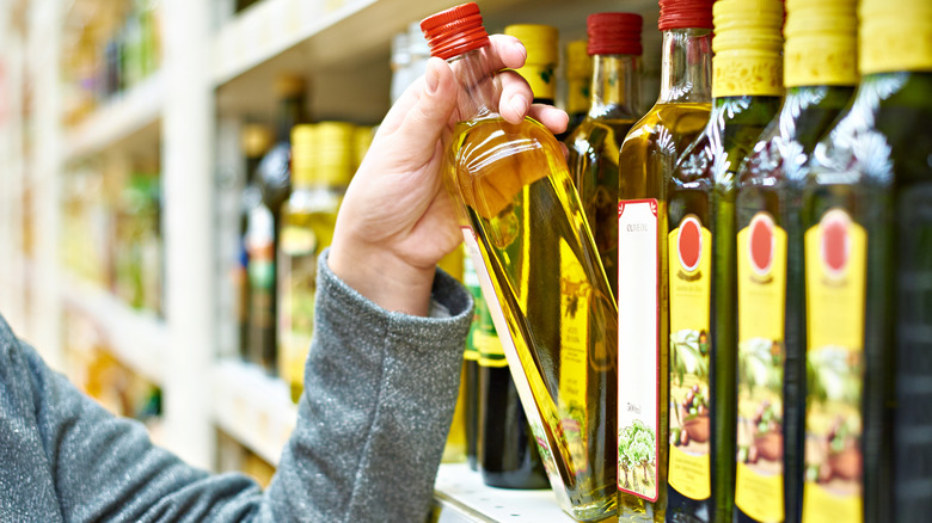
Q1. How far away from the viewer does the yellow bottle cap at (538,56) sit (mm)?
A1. 762 millimeters or so.

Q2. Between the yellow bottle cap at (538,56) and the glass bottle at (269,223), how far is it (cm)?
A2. 56.2 centimeters

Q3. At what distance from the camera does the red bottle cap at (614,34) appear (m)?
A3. The camera is 0.694 meters from the red bottle cap at (614,34).

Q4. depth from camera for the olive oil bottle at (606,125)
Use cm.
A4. Its depth is about 71.0 centimeters.

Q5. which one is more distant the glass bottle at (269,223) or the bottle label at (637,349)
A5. The glass bottle, by depth.

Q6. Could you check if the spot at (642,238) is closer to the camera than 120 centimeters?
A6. Yes

